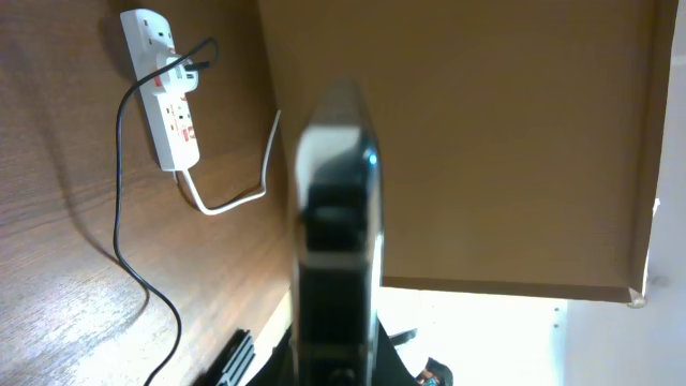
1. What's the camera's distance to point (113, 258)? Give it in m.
0.400
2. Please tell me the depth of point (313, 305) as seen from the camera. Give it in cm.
5.7
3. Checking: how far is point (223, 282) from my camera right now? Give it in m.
0.610
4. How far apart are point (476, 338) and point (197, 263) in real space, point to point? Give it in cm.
254.6
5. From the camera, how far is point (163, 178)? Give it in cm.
48.5
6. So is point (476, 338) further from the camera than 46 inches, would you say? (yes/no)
yes
